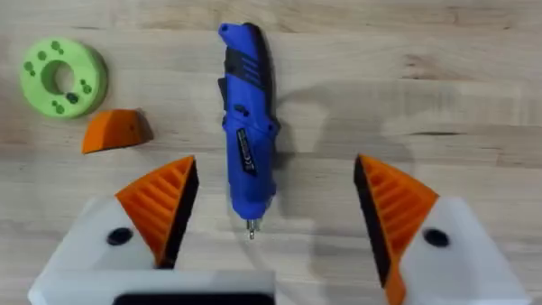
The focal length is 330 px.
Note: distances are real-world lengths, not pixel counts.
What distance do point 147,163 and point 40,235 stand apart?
0.529ft

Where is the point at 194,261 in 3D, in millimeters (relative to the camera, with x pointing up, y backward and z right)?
(-128, -390, -90)

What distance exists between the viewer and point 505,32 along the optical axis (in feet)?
1.148

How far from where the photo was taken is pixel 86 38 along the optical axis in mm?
370

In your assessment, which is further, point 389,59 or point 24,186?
point 24,186

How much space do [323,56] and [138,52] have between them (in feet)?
0.679

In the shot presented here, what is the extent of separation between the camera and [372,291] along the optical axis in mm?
383

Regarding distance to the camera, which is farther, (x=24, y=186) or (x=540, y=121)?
(x=24, y=186)

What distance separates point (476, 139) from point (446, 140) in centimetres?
3.2

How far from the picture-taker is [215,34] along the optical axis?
1.194ft

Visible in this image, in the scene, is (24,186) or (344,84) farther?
(24,186)

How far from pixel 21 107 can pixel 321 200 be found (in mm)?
364

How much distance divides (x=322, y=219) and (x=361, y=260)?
0.065 metres

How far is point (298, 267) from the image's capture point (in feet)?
1.262

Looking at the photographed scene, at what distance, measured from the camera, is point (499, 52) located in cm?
35.2

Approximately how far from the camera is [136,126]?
35.9cm

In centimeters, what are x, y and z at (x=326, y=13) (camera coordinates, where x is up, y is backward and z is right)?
(15.1, -35.7, 6.0)

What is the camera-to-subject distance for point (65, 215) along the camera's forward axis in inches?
15.44

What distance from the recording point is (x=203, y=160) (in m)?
0.378

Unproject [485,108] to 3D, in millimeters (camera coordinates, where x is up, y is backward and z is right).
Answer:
(48, -358, 233)

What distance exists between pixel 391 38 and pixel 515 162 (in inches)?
7.56
